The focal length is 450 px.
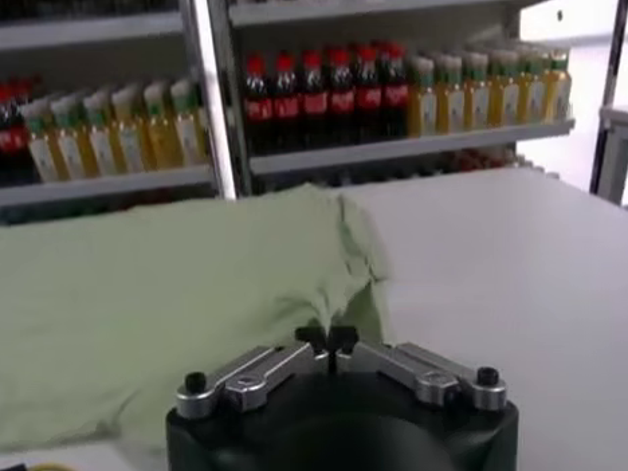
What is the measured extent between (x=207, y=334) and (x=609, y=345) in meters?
0.284

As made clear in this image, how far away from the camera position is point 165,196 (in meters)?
1.336

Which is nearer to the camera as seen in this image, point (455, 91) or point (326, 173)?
point (455, 91)

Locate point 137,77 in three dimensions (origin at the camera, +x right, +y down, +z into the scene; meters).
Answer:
(-0.541, -0.485, 1.363)

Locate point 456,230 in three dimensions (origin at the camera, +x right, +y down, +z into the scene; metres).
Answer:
(0.155, -0.006, 0.482)

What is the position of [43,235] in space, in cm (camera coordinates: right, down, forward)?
(-35.1, 0.0, 57.6)

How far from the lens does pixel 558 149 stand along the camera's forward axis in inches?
71.28

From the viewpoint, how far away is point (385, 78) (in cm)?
113.1

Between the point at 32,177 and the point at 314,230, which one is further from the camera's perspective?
the point at 32,177

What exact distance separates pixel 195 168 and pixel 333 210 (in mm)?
678

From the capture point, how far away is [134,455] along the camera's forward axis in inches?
9.58

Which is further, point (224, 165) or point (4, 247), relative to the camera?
point (224, 165)

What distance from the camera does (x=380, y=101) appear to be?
1145mm

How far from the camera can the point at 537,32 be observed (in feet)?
4.829

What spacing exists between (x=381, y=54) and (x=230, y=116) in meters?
0.427

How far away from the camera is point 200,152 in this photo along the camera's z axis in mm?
1132

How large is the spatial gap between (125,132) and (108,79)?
37.3 cm

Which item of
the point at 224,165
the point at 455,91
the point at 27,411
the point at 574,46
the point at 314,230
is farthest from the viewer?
the point at 574,46

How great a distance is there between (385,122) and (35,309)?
0.963 meters

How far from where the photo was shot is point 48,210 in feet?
4.504

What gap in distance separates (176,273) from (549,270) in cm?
34.9

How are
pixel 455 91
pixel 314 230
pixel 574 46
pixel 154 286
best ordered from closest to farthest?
pixel 154 286, pixel 314 230, pixel 455 91, pixel 574 46

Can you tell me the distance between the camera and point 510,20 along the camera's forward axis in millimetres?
1436
